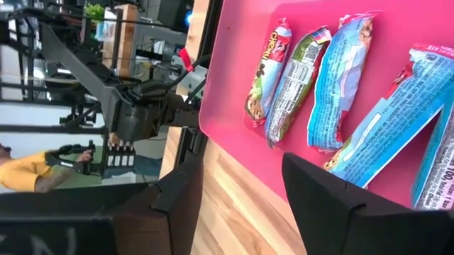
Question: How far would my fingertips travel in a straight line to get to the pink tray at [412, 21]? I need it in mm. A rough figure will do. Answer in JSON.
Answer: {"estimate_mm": 171}

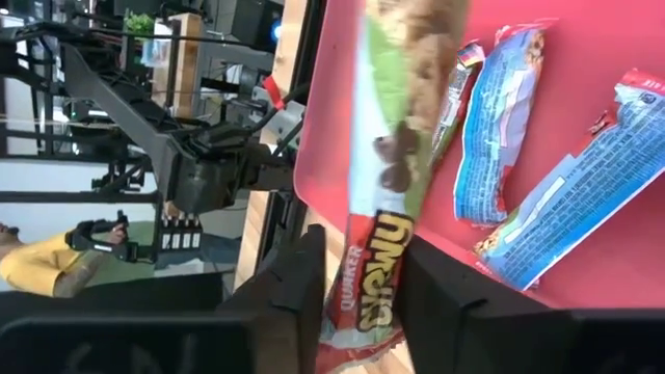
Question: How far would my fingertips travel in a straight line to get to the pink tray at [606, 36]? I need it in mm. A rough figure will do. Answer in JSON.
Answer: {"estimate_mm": 169}

